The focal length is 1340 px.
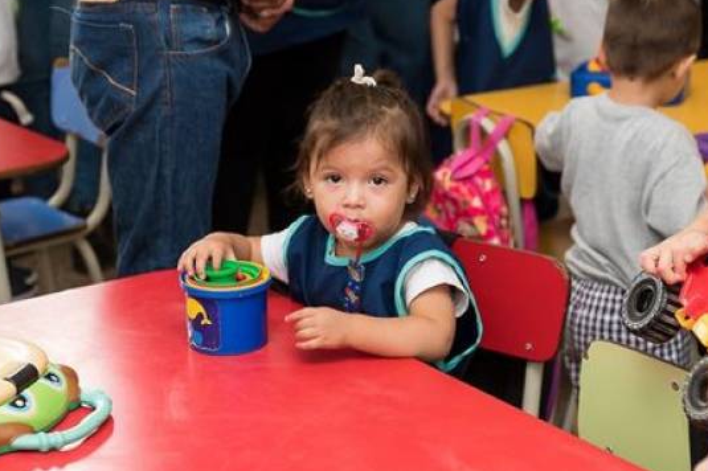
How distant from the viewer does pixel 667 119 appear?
2.64 meters

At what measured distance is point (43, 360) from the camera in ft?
5.38

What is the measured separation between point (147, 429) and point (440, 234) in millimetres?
791

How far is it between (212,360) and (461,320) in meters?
0.45

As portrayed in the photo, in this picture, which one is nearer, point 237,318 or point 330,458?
point 330,458

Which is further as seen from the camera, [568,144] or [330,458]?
[568,144]

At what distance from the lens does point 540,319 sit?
6.83ft

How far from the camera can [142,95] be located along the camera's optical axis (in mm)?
2366

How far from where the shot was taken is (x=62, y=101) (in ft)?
12.2

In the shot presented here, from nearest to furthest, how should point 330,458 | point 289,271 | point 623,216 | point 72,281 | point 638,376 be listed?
point 330,458 < point 638,376 < point 289,271 < point 623,216 < point 72,281

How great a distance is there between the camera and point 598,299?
2676 millimetres

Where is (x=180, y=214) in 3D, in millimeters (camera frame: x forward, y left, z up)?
(2439, 316, 37)

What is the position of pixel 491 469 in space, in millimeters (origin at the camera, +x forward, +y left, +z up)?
(1468, -151, -256)

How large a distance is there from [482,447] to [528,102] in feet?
6.24

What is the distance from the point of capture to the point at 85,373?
5.75 ft

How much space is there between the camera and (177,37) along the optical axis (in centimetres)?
235

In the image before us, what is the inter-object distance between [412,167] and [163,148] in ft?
1.72

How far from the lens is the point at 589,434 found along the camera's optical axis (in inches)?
73.3

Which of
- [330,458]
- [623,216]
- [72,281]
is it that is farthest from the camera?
[72,281]

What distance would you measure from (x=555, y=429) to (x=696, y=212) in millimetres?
1109

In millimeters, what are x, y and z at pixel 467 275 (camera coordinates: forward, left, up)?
(2175, -185, -66)

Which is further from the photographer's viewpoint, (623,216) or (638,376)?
(623,216)

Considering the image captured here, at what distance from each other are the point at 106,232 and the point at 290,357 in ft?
10.5
